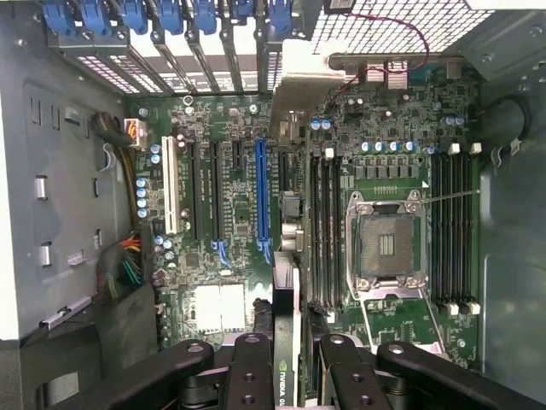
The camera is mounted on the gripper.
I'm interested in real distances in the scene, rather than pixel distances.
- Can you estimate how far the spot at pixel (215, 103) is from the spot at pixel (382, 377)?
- 0.270 m.
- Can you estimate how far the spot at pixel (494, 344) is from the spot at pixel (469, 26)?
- 0.269 m.
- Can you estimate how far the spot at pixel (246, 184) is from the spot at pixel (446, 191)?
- 0.187 m.
